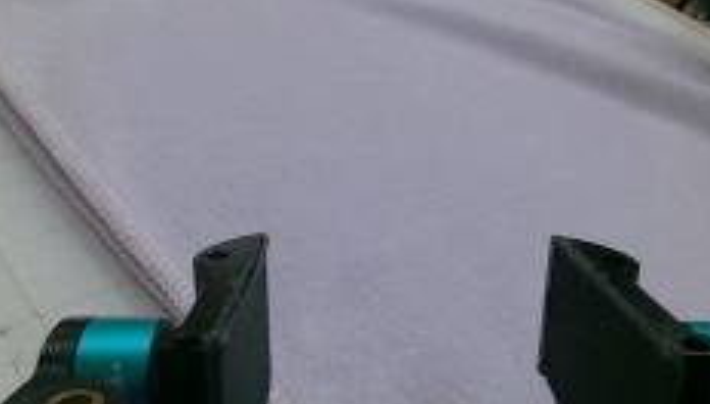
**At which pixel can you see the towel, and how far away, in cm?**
(429, 87), 28.6cm

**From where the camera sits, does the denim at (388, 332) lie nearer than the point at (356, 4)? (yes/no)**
This photo doesn't show any denim.

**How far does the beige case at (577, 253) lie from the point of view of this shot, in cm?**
I can't spot any beige case.

